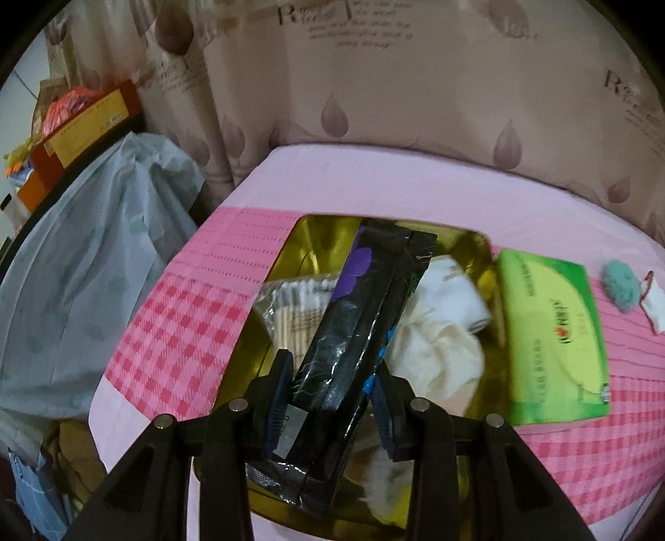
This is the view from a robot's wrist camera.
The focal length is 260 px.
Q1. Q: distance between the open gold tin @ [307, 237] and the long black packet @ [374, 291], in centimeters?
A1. About 14.1 centimeters

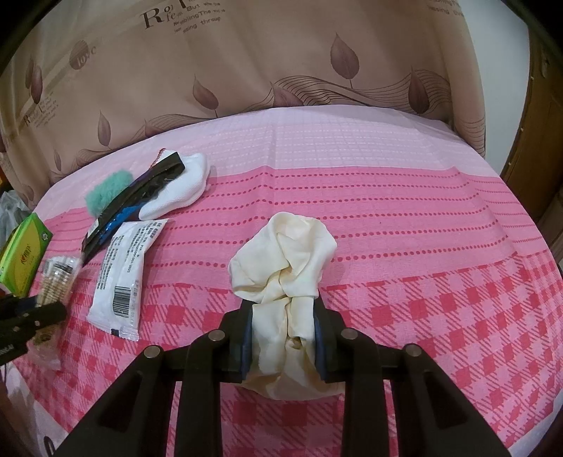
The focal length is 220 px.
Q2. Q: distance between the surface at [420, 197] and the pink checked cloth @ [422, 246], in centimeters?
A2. About 6.2 centimeters

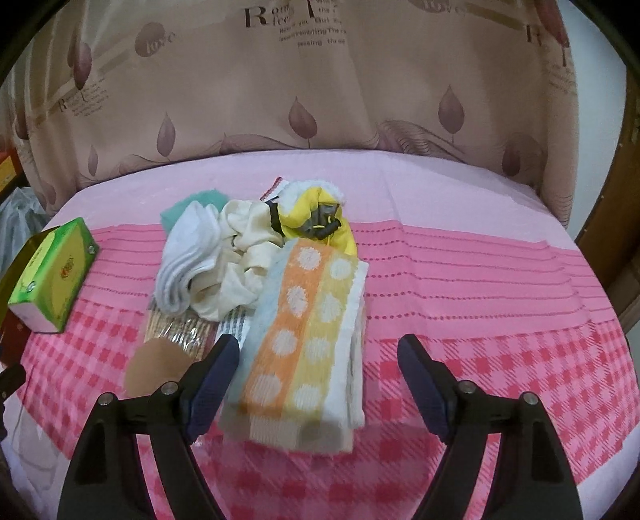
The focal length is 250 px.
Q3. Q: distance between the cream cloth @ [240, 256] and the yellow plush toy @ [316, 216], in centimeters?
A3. About 5.9 centimeters

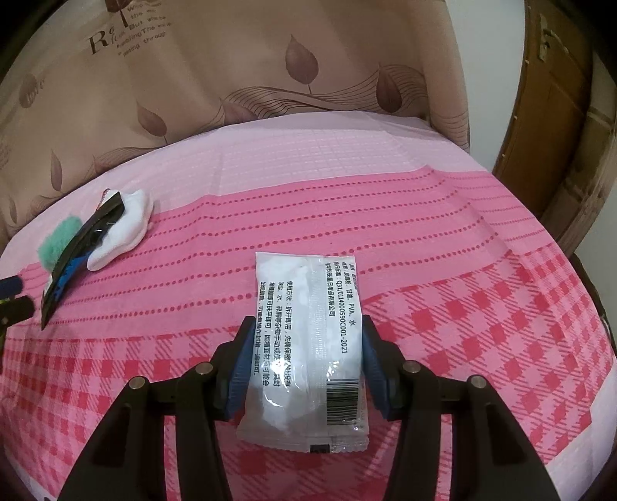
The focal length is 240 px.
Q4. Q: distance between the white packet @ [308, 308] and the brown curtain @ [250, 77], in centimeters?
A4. About 37.0 centimeters

